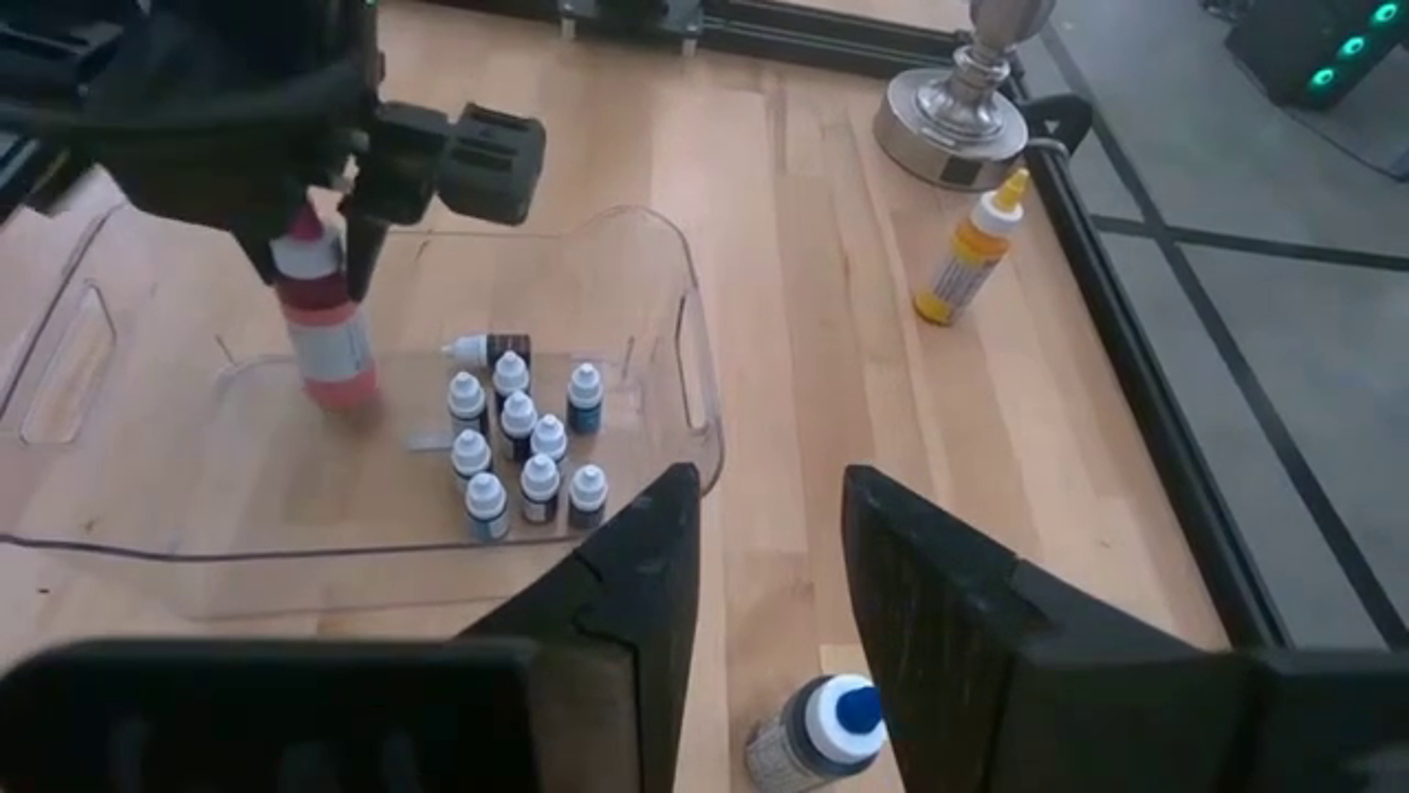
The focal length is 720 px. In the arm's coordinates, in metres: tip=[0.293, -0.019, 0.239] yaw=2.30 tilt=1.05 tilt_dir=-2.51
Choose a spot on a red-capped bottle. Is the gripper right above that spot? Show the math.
Red-capped bottle: pixel (324, 318)
Going straight down, the gripper lands: below the picture
Error right in the picture ≈ -0.160 m
Error up in the picture ≈ 0.178 m
Picture right, in the arm's axes = (cos(yaw), sin(yaw)) = (cos(2.30), sin(2.30)) = (-0.666, 0.746)
Picture up, in the arm's axes = (-sin(yaw), cos(yaw)) = (-0.746, -0.666)
Move = error right · picture right + error up · picture up = -0.160 · (-0.666, 0.746) + 0.178 · (-0.746, -0.666) = (-0.026, -0.238) m
Goal = tip + move = (0.293, -0.019) + (-0.026, -0.238) = (0.267, -0.257) m
Length of the move = √((-0.026)² + (-0.238)²) = 0.239 m
Lined up (within 0.02 m)? 0.239 ≥ 0.02, so no
